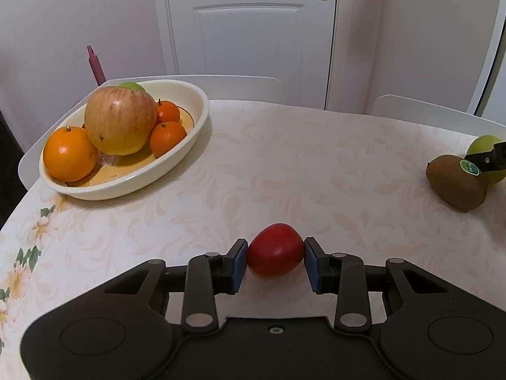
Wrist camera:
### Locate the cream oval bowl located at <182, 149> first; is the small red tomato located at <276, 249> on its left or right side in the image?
right

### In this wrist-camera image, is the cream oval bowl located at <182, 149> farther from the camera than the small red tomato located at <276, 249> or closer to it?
farther

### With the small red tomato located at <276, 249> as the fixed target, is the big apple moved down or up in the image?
down

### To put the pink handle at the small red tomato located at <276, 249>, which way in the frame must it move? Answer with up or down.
down

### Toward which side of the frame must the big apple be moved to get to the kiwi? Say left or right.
right

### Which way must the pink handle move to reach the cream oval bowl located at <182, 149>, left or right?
right

